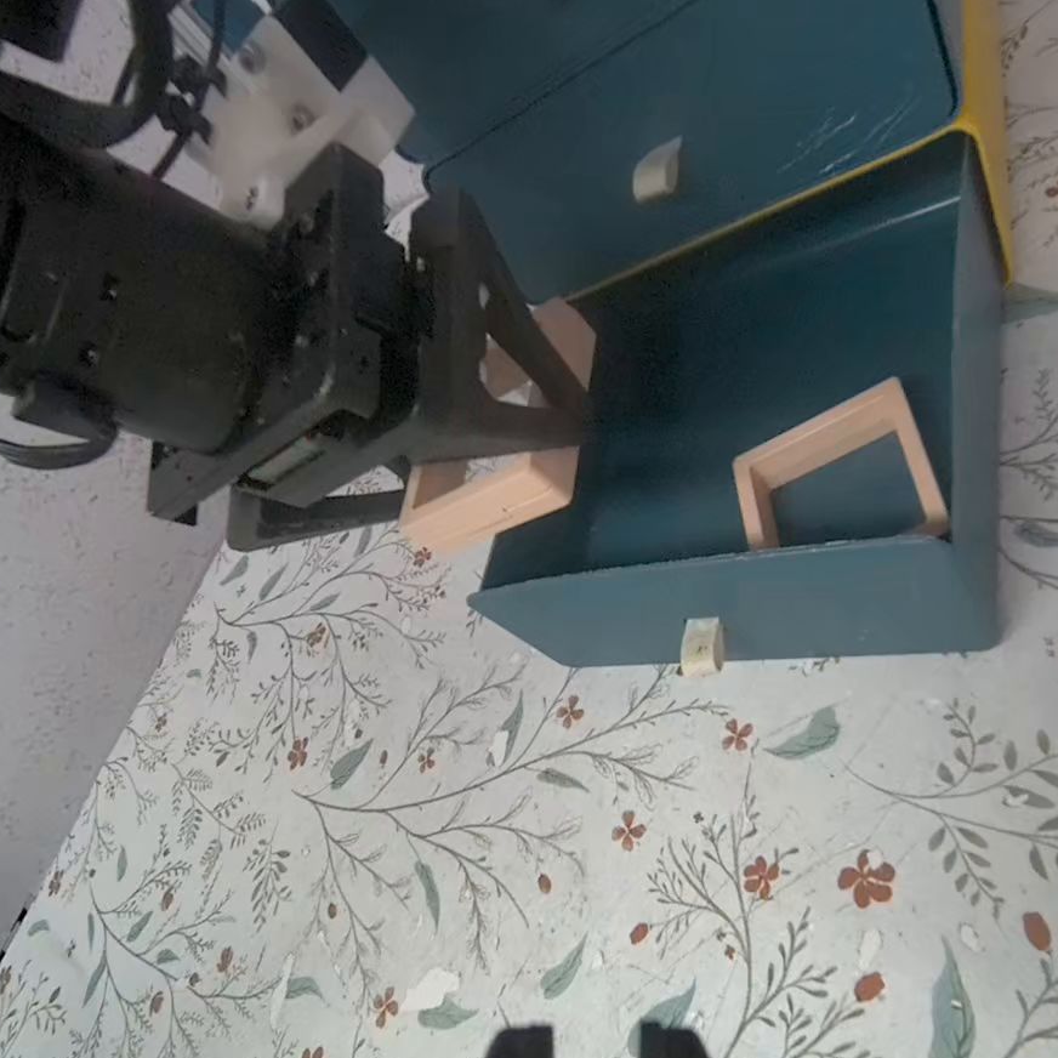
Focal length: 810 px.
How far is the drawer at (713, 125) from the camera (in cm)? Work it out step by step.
Actual span ≈ 7.0 cm
Edge pixels: (656, 25), (762, 209)
Apparent span = sqrt((762 - 656)^2 + (209 - 25)^2) = 212 px
Distance from the camera = focal length * actual span / apparent span = 810 * 7.0 / 212 = 26.7 cm
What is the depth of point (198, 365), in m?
0.201
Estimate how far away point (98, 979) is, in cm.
48.8
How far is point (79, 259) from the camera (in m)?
0.179
